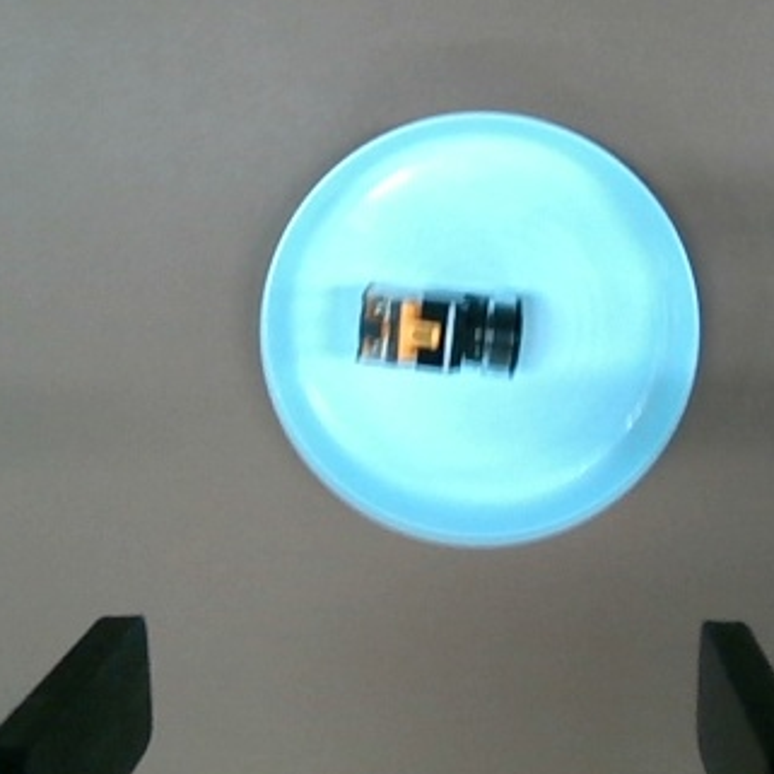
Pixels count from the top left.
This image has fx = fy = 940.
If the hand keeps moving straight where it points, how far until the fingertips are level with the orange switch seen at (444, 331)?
Something like 9 in.

